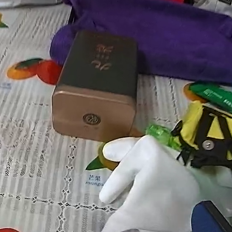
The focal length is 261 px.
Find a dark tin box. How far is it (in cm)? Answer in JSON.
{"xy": [96, 85], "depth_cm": 24.5}
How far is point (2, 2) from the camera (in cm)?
44.4
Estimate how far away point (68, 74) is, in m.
0.255
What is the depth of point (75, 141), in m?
0.281
